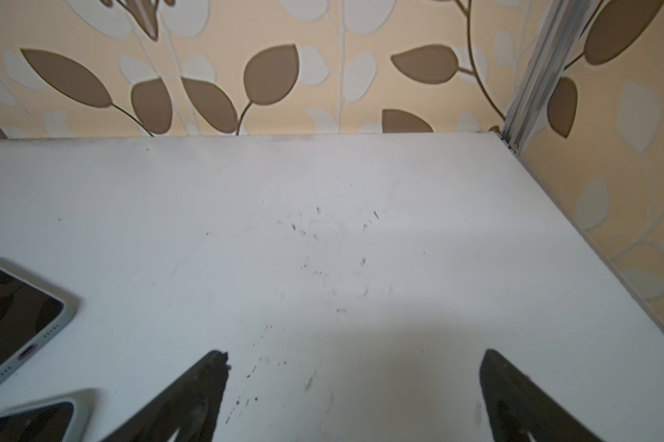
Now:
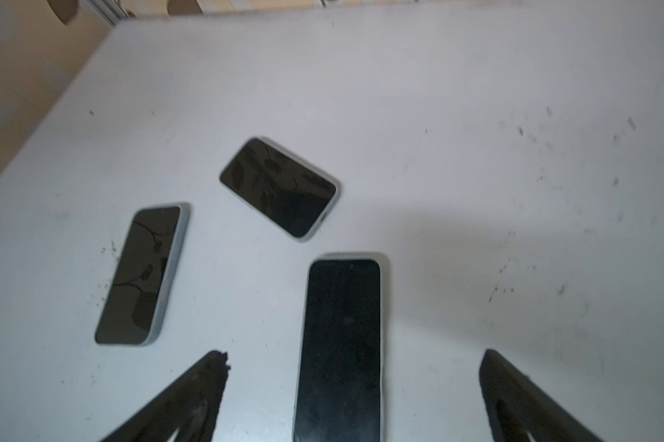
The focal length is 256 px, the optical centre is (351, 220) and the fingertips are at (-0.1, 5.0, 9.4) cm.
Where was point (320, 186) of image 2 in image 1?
[41, 308]
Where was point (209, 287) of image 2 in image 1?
out of view
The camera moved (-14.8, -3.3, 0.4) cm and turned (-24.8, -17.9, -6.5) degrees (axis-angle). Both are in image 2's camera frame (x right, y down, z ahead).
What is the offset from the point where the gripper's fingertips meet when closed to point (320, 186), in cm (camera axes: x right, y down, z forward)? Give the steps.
Same point in image 1: (41, 308)
Lens distortion: small
Corrected for the turn = (41, 308) rotated by (24.8, 17.9, 6.5) degrees = (191, 164)
Shift in x = 191 - 320 = -129 px
Pixels from centre = 191 - 351 = -160 px
Depth = (focal length · move right - pixels from centre · move ahead) / shift = (256 · (-14.8) - (-160) · 0.4) / (-129) = (-3788.8 - (-64)) / (-129) = -3724.8 / (-129) = 28.9 cm
Right of the camera ≈ -3.5 cm
Down from the camera ≈ -3.6 cm
From the fingertips = (right, down, depth) - fingertips = (-3.5, -3.6, 28.9) - (-0.1, 5.0, 9.4) = (-3.4, -8.6, 19.5) cm
Between the fingers? no
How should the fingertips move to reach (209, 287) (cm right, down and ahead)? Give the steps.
Same point in image 1: out of view, so can't triangulate
Depth ≈ 27.6 cm
Right of the camera ≈ -15.4 cm
Down from the camera ≈ 6.8 cm
From the fingertips = (right, down, depth) - fingertips = (-15.4, 6.8, 27.6) - (-0.1, 5.0, 9.4) = (-15.3, 1.8, 18.2) cm
Between the fingers? no
